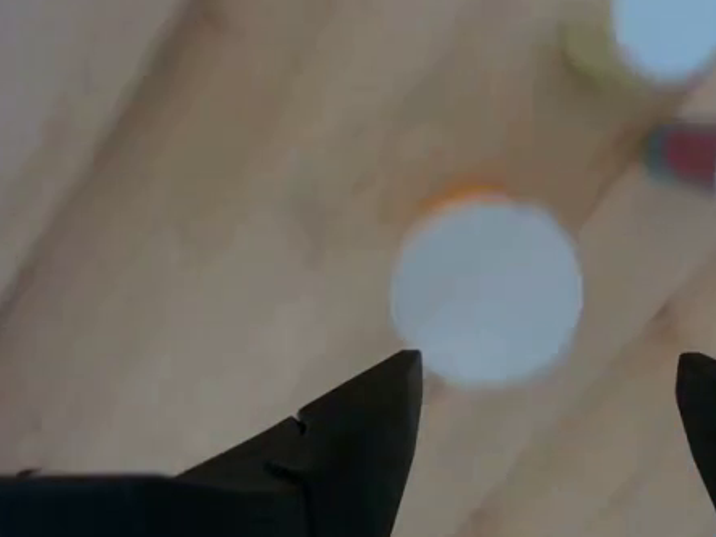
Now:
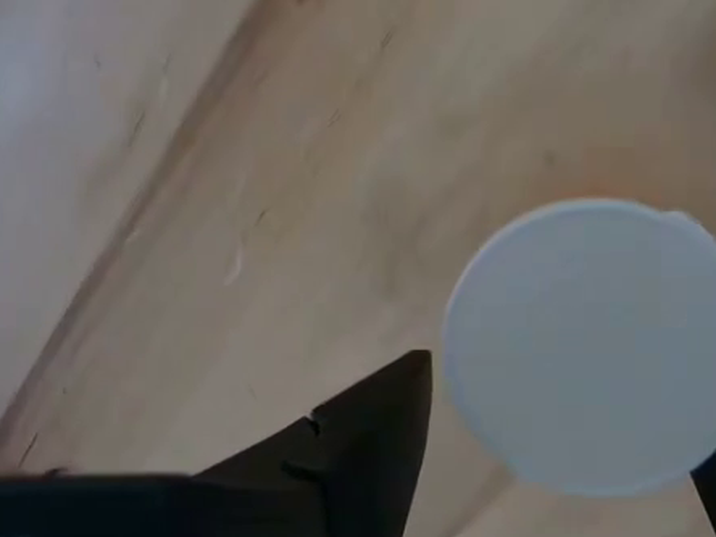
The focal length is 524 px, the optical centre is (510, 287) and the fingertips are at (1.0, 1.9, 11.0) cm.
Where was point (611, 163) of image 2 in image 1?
[480, 154]
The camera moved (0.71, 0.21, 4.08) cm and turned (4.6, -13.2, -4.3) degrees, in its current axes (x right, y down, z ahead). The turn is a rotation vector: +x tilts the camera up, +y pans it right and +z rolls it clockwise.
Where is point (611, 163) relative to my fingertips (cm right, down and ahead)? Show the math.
In image 1: (480, 154)
Lens distortion: small
Corrected for the turn = (480, 154) rotated by (-4.6, 13.2, 4.3) degrees = (610, 199)
Disparity in y = 199 − 163 = 36 px
Pixels from centre = 199 − 287 = -88 px
Depth = (focal length × move down − pixels from centre × move ahead) / disparity = (524 × 0.21 − (-88) × 4.08) / 36 = (110.04 − (-359.04)) / 36 = 469.08 / 36 = 13.0 cm
Right of the camera = (x − centre x) × depth / focal length = (611 − 510) × 13.0 / 524 = 2.5 cm
Down from the camera = (y − centre y) × depth / focal length = (163 − 287) × 13.0 / 524 = -3.1 cm
From the fingertips = (right, down, depth) − fingertips = (2.5, -3.1, 13.0) − (1.0, 1.9, 11.0) = (1.5, -5.0, 2.0) cm
Between the fingers? no
